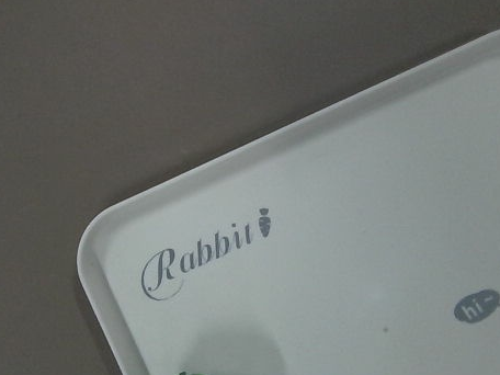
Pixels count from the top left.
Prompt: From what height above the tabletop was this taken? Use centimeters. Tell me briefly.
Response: It's 30.6 cm up.

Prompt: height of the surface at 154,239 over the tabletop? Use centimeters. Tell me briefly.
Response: Its height is 0.0 cm.

